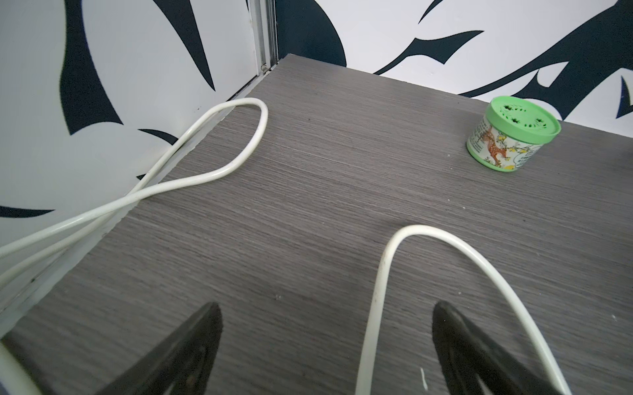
Counting only the direction the gripper points, the green-lidded jar @ (517, 126) is ahead of the jaw tips by 16.1 centimeters.
To bring the tool in line with the green-lidded jar @ (517, 126), nudge it right.
In the eye-in-hand camera, the up/down gap between the gripper's aim and the green-lidded jar @ (517, 126) is 4.1 centimeters up.
